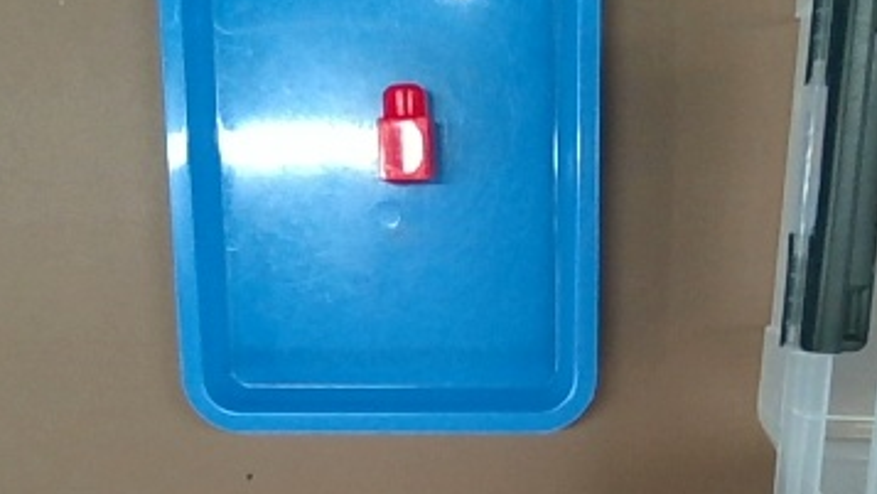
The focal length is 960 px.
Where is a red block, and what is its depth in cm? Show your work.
Position in the image: (406, 131)
Edges: (407, 84), (407, 183)
Span in pixels = 183 - 84 = 99 px
Actual span ≈ 5.9 cm
Distance from the camera = focal length × actual span / span in pixels = 960 × 5.9 / 99 = 57.2 cm
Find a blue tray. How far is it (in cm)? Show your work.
Position in the image: (207, 160)
Edges: (170, 152), (598, 152)
Span in pixels = 598 - 170 = 428 px
Actual span ≈ 26.0 cm
Distance from the camera = focal length × actual span / span in pixels = 960 × 26.0 / 428 = 58.3 cm
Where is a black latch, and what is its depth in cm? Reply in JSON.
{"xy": [848, 188], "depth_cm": 43.6}
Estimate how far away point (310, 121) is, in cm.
60.0
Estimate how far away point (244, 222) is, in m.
0.612
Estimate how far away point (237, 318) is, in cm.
62.3
